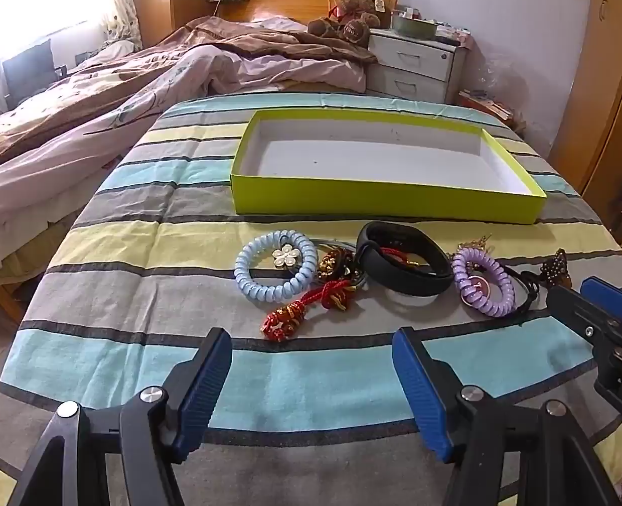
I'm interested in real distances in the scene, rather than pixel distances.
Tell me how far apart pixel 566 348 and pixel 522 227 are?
131mm

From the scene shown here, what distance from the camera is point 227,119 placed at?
0.38 m

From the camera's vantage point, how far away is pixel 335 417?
5.12 inches

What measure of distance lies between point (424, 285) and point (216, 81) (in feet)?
2.82

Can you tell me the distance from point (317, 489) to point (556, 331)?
0.598 feet

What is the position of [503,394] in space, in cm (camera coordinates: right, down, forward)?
(10.7, 7.9, 13.4)

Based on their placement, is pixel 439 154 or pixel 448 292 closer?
pixel 448 292

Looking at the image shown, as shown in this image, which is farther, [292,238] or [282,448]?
[292,238]

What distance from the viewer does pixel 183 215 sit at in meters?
0.23

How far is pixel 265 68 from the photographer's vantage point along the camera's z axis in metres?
0.90

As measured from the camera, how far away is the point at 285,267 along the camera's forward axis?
189 millimetres

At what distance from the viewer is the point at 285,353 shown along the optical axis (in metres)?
0.15

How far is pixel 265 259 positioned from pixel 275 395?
0.09 meters

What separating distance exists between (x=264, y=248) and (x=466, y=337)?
0.14 meters

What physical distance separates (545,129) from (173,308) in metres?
1.87

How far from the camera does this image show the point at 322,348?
158 millimetres

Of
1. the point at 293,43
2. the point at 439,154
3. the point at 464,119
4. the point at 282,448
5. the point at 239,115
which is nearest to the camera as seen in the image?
the point at 282,448

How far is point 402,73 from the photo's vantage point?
3.798 feet

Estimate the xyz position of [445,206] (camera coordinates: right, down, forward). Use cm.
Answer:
(10.8, -3.8, 23.0)

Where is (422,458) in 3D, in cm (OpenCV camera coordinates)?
(5.1, 9.5, 11.3)

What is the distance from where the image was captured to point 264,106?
0.41 m

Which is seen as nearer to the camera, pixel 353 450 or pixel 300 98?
pixel 353 450

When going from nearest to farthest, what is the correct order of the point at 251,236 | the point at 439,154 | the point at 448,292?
the point at 448,292
the point at 251,236
the point at 439,154
